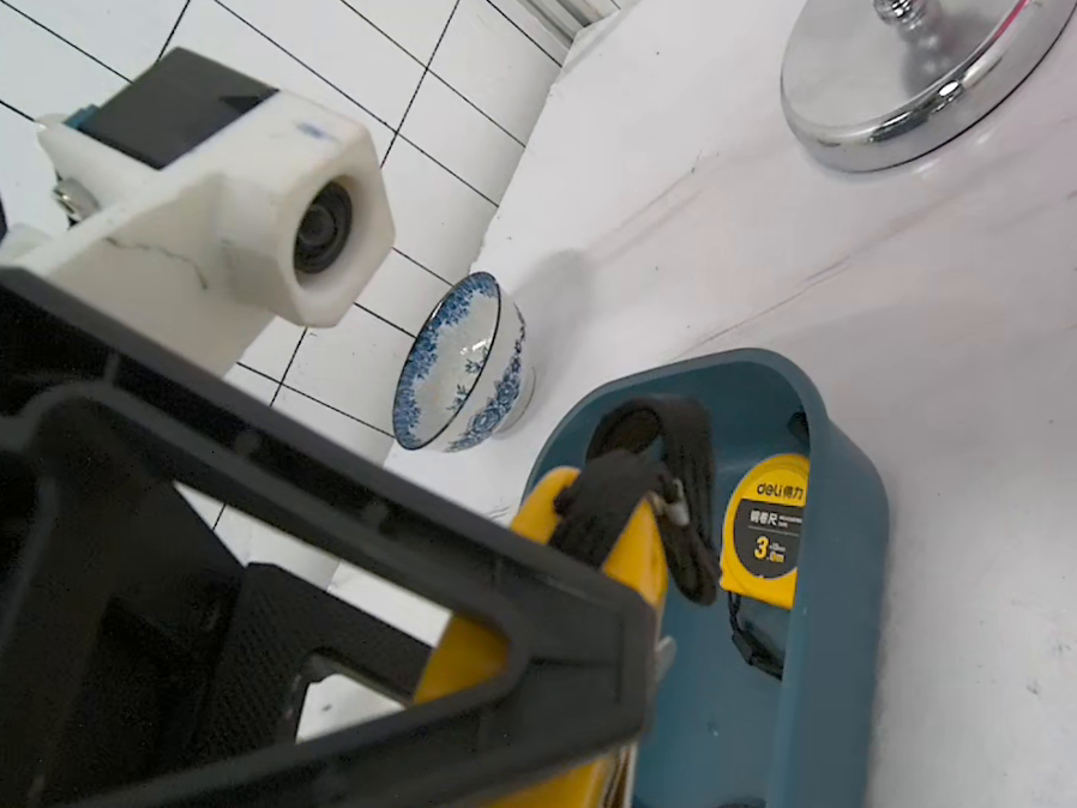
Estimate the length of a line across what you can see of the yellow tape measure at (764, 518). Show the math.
Actual size ≈ 5.3 cm
Edges: (757, 600), (771, 457)
Size in pixels = √((771 - 757)² + (600 - 457)²) = 144 px
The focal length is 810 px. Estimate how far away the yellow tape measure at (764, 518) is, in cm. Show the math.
Distance from the camera = focal length · actual size / size in pixels = 810 · 5.3 / 144 = 29.8 cm
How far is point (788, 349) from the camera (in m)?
0.38
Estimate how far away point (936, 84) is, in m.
0.35
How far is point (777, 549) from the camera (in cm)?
30.6
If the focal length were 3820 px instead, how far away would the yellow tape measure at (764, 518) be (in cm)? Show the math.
Distance from the camera = focal length · actual size / size in pixels = 3820 · 5.3 / 144 = 140.6 cm
